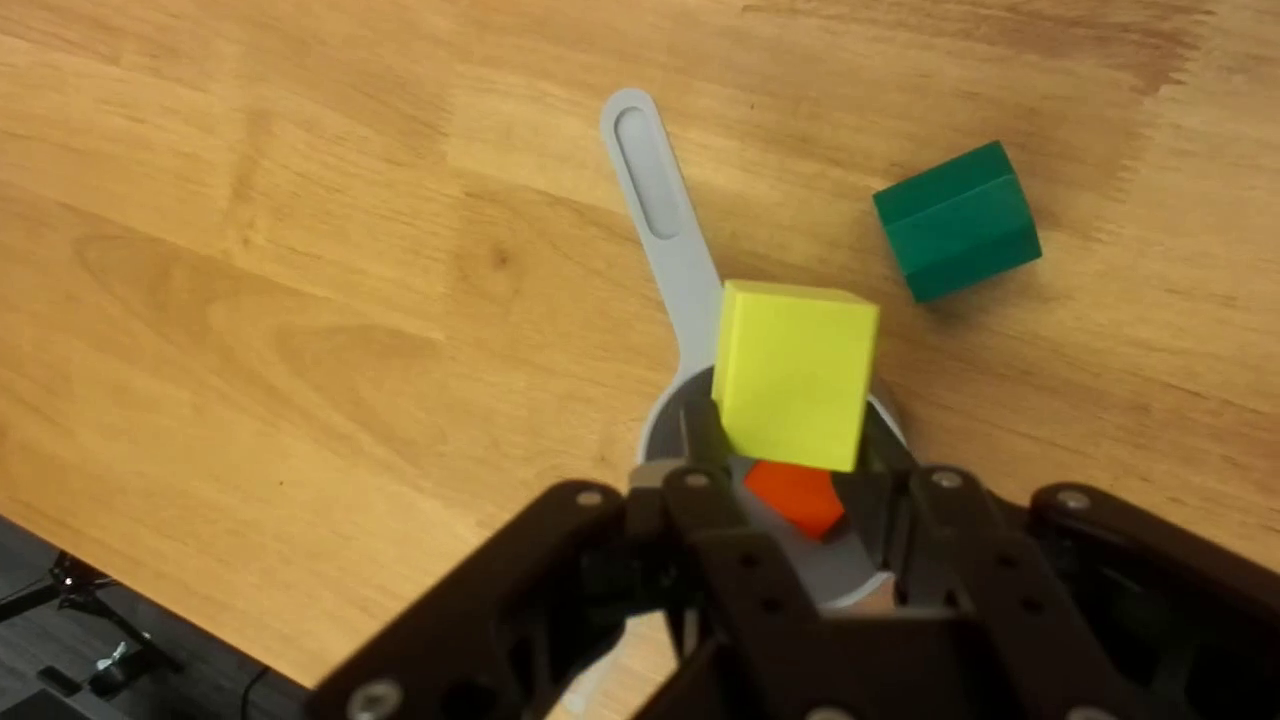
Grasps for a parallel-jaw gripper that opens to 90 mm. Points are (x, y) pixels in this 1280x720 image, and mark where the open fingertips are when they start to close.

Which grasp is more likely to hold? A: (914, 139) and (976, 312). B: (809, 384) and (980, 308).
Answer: A

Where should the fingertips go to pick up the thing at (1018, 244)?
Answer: [[862, 260], [1052, 183]]

